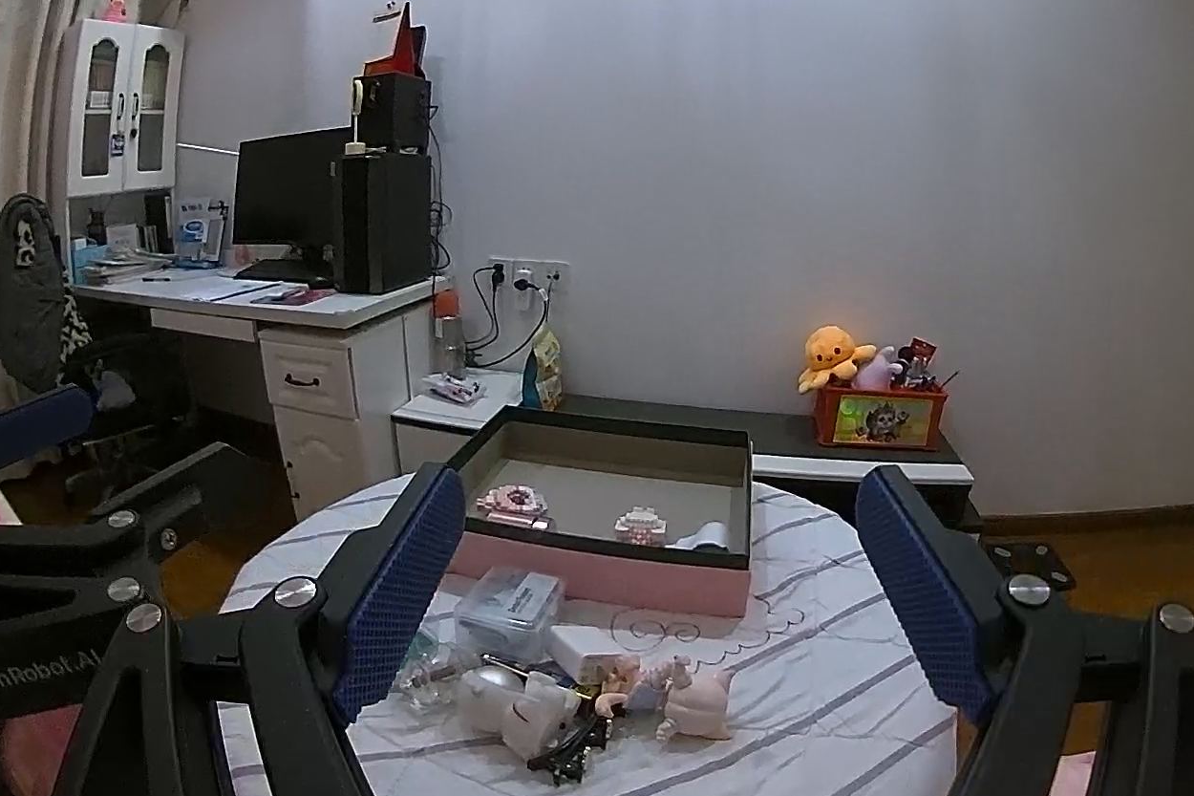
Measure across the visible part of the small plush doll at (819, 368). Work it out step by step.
True span ~ 18.8 cm
Edges: (799, 390), (850, 336)
Apparent span = sqrt((850 - 799)**2 + (390 - 336)**2) = 74 px
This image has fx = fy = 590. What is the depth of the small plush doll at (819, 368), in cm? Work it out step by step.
Distance from the camera = focal length * true span / apparent span = 590 * 18.8 / 74 = 149.9 cm
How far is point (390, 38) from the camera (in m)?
1.338
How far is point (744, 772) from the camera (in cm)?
25.8
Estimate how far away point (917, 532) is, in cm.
8.6
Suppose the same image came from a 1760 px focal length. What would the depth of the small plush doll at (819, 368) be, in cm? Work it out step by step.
Distance from the camera = focal length * true span / apparent span = 1760 * 18.8 / 74 = 447.1 cm
